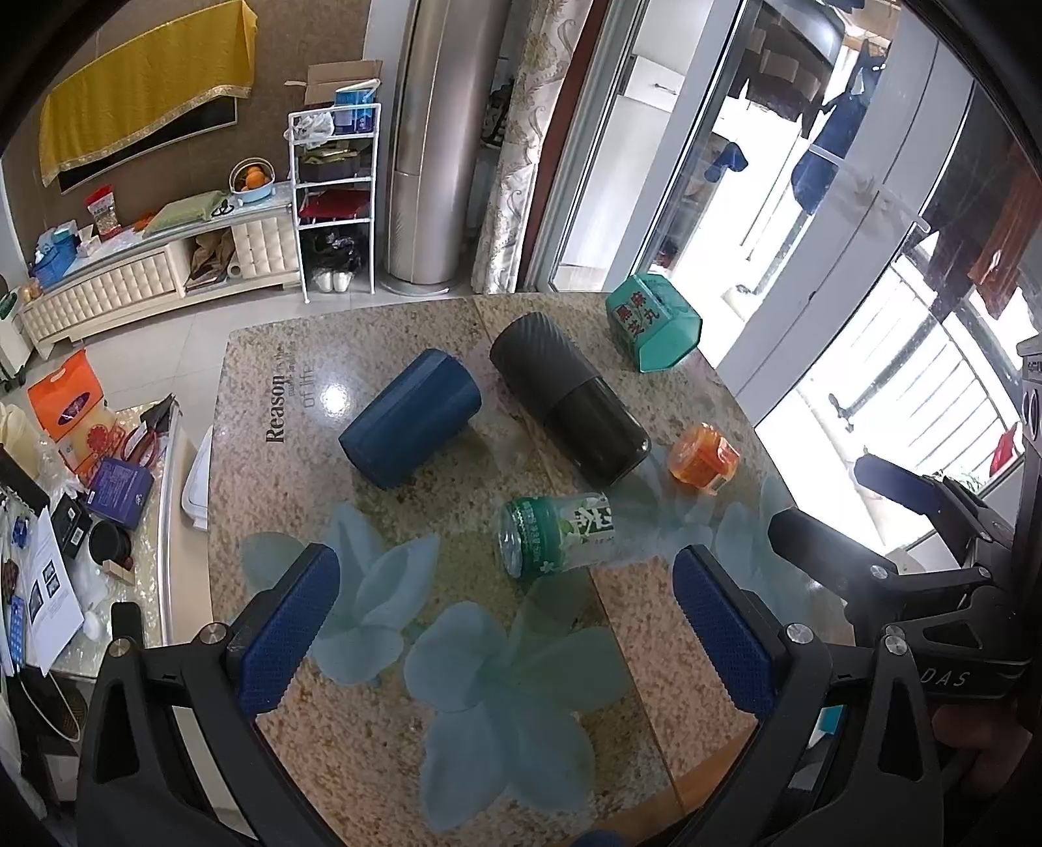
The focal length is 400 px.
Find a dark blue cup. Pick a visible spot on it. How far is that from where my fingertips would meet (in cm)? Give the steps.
Where the fingertips would meet: at (512, 537), depth ≈ 13.1 cm
Dark blue cup: at (410, 427), depth ≈ 31.1 cm
Ahead = object depth - fingertip depth = 31.1 - 13.1 = 18.0 cm
Right of the fingertips ≈ -8.1 cm
Down from the fingertips ≈ -3.9 cm
Straight-line distance = √(ahead² + right² + down²) = √(18.0² + (-8.1)² + (-3.9)²) = 20.1 cm
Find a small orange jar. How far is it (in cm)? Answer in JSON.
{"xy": [704, 460], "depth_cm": 35.6}
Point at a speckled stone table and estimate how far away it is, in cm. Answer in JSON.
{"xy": [273, 457], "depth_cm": 32.6}
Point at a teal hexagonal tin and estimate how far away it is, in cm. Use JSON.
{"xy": [654, 322], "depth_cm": 42.9}
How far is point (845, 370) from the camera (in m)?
1.76
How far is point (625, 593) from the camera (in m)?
0.32
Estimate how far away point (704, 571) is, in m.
0.09
